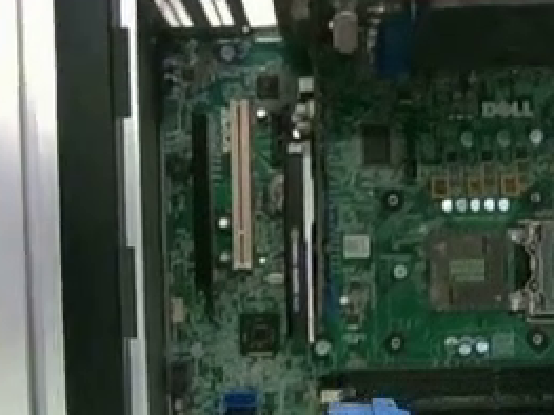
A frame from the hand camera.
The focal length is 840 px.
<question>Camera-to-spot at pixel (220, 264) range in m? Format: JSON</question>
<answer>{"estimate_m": 0.443}</answer>
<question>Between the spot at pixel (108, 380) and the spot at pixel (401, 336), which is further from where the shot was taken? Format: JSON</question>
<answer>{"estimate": "spot at pixel (401, 336)"}</answer>
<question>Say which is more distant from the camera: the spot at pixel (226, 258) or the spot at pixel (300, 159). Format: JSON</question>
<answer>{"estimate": "spot at pixel (226, 258)"}</answer>
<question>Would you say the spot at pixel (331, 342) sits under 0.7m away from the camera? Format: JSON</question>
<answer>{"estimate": true}</answer>
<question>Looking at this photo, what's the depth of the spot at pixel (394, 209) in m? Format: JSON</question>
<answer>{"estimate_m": 0.440}</answer>
